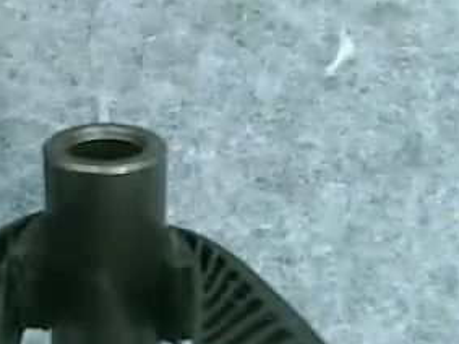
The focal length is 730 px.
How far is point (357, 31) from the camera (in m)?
0.17
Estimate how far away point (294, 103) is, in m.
0.17
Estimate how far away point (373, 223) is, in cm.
16.6
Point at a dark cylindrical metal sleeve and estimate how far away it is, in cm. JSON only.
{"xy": [106, 236], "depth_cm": 10.7}
